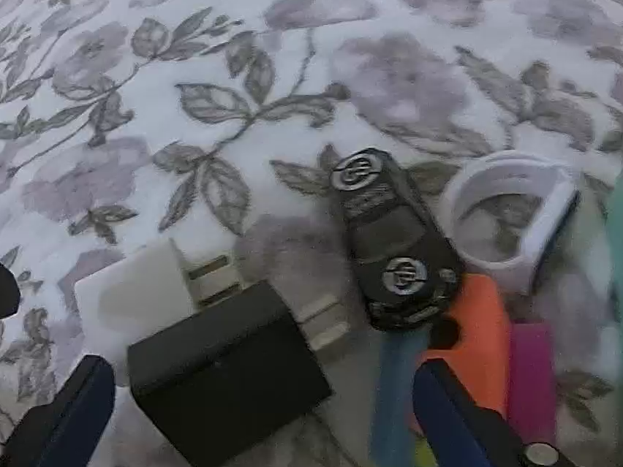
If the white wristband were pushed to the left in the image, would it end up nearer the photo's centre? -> yes
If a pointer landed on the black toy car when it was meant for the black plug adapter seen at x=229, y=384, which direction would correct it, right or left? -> left
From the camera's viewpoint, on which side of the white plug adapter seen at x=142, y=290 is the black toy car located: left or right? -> right
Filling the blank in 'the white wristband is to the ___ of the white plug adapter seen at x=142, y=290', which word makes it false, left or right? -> left
